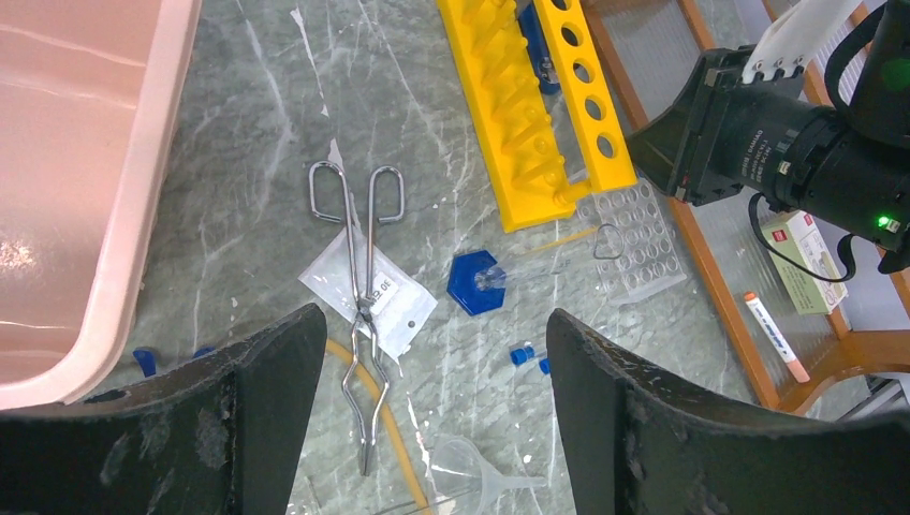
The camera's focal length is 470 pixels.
**Question:** Can you tell how far the pink tub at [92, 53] is from the camera (cm)? Answer in a sentence.
**Answer:** The depth at the pink tub is 28 cm.

**Question:** Given the gripper's current pointing direction, how far ahead of the fingertips is the metal scissors (cm)? Answer in a sentence.
**Answer:** Along the tool axis, the metal scissors sit beyond the tool tip by 12 cm.

**Question:** Figure out whether the white packet lies left or right of the hand. Answer in a sentence.
**Answer:** The side of the gripper that the white packet is on is the left.

**Question:** L/R offset to the pink tub from the tips (cm)? Answer in a sentence.
**Answer:** The left-right offset of the pink tub with respect to the end effector is 21 cm to the left.

**Question:** Does reaching the metal scissors mean moving the hand left or right? Answer in a sentence.
**Answer:** In the photo, the metal scissors are found to the left of the gripper.

